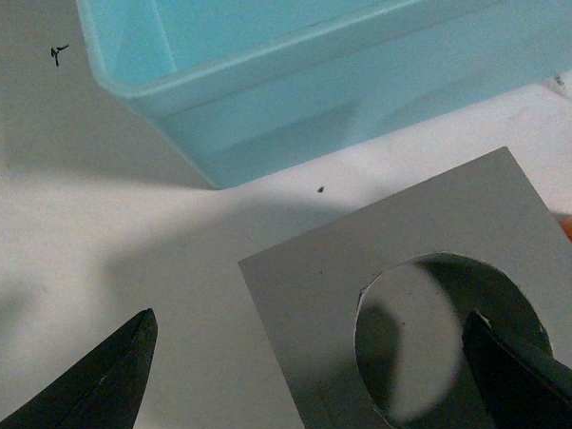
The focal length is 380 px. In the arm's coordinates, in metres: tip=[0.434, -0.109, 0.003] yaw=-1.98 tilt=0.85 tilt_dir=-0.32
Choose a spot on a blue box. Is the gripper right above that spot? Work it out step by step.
Blue box: at (258, 87)
Where the gripper would land: (300, 316)
Offset right in the image: about -0.012 m
Offset up in the image: about 0.068 m
Image right, in the arm's axes = (cos(yaw), sin(yaw)) = (cos(-1.98), sin(-1.98)) = (-0.398, -0.917)
Image up, in the arm's axes = (-sin(yaw), cos(yaw)) = (0.917, -0.398)
Move = offset right * image right + offset up * image up = -0.012 * (-0.398, -0.917) + 0.068 * (0.917, -0.398) = (0.067, -0.016) m
Goal = tip + move = (0.434, -0.109) + (0.067, -0.016) = (0.501, -0.125) m
Distance to move = sqrt(0.067^2 + (-0.016)^2) = 0.069 m
Lined up (within 0.02 m)? 0.069 >= 0.02, so no
